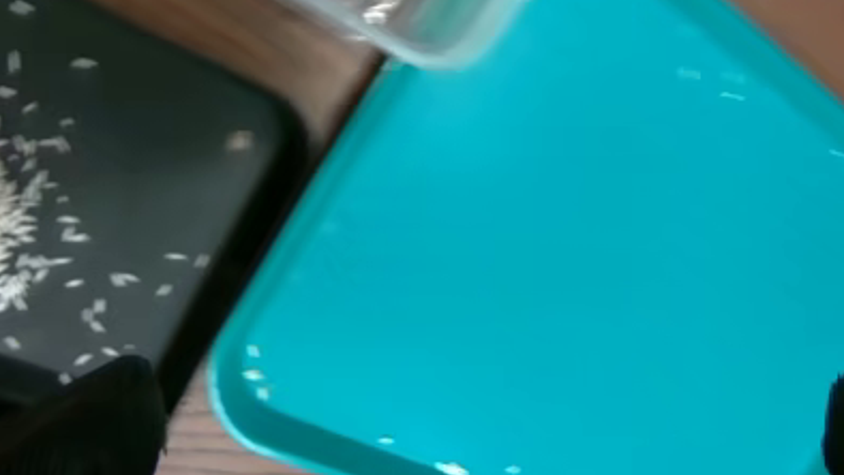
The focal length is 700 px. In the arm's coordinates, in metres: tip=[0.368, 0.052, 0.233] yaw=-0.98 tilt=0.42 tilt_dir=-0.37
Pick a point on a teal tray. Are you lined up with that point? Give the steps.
Teal tray: at (611, 236)
Where the gripper would land: (311, 116)
Error right in the picture ≈ 0.153 m
Error up in the picture ≈ -0.073 m
Picture right, in the arm's axes = (cos(yaw), sin(yaw)) = (cos(-0.98), sin(-0.98)) = (0.557, -0.830)
Picture up, in the arm's axes = (-sin(yaw), cos(yaw)) = (0.830, 0.557)
Move = error right * picture right + error up * picture up = 0.153 * (0.557, -0.830) + (-0.073) * (0.830, 0.557) = (0.025, -0.168) m
Target = tip + move = (0.368, 0.052) + (0.025, -0.168) = (0.393, -0.116) m
Length of the move = sqrt(0.025^2 + (-0.168)^2) = 0.170 m
Lined up (within 0.02 m)? 0.170 >= 0.02, so no
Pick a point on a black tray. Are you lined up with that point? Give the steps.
Black tray: at (174, 193)
Where the gripper would land: (311, 116)
Error right in the picture ≈ -0.059 m
Error up in the picture ≈ -0.030 m
Picture right, in the arm's axes = (cos(yaw), sin(yaw)) = (cos(-0.98), sin(-0.98)) = (0.557, -0.830)
Picture up, in the arm's axes = (-sin(yaw), cos(yaw)) = (0.830, 0.557)
Move = error right * picture right + error up * picture up = -0.059 * (0.557, -0.830) + (-0.030) * (0.830, 0.557) = (-0.058, 0.032) m
Target = tip + move = (0.368, 0.052) + (-0.058, 0.032) = (0.310, 0.084) m
Length of the move = sqrt((-0.058)^2 + 0.032^2) = 0.066 m
Lined up (within 0.02 m)? 0.066 >= 0.02, so no
